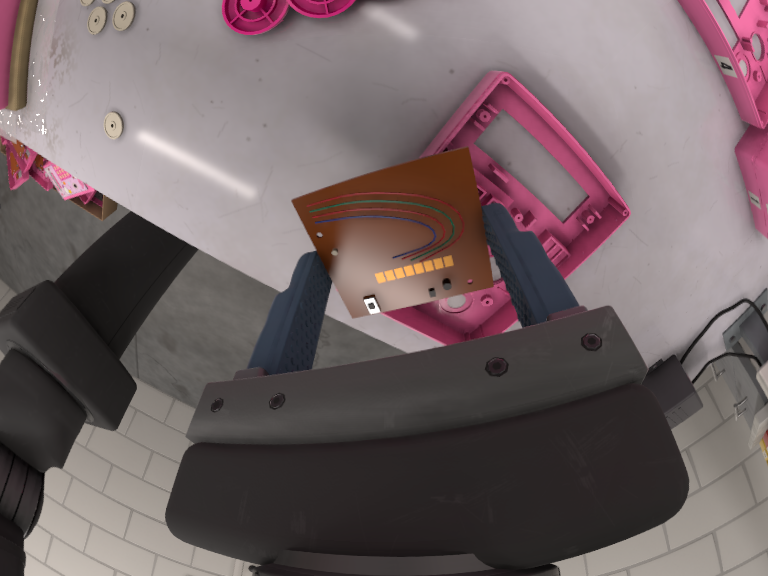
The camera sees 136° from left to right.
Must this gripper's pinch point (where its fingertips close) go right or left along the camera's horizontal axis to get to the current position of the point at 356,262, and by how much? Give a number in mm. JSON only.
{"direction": "left", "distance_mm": 22}

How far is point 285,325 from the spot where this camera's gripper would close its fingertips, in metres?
0.068

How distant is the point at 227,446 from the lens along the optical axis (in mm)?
65

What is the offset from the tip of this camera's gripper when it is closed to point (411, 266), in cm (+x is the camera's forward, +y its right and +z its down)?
(0.5, 0.5, 1.0)

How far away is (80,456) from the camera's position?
1.203 m

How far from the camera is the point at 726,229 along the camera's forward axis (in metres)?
0.196

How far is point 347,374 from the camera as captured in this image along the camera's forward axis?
71mm

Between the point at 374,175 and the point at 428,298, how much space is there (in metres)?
0.072

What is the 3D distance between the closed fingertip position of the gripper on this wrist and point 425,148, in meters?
0.078

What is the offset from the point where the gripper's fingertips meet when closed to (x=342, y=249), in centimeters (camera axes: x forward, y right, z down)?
(0.0, -2.8, 0.2)

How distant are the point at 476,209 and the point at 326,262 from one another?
76mm

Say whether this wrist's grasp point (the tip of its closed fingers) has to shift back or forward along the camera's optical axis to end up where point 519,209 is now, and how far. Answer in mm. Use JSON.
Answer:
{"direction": "forward", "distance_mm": 55}

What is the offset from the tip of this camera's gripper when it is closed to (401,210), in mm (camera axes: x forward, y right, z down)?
(-14, -1, -13)

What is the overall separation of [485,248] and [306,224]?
86 mm

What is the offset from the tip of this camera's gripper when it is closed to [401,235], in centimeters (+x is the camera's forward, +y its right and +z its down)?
(-0.5, 0.0, -0.4)

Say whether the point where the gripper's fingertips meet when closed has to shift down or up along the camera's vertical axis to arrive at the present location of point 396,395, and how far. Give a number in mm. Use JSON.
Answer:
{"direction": "down", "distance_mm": 42}

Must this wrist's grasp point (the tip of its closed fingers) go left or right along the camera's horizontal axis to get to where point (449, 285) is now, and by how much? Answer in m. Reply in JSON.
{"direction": "right", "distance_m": 0.024}

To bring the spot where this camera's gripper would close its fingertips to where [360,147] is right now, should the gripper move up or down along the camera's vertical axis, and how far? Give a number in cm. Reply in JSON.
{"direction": "up", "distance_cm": 6.7}

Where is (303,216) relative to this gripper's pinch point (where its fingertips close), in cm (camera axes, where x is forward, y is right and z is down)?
(-1.0, -4.5, -1.2)

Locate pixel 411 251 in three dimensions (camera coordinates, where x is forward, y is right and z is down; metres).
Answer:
(0.152, 0.013, -0.017)
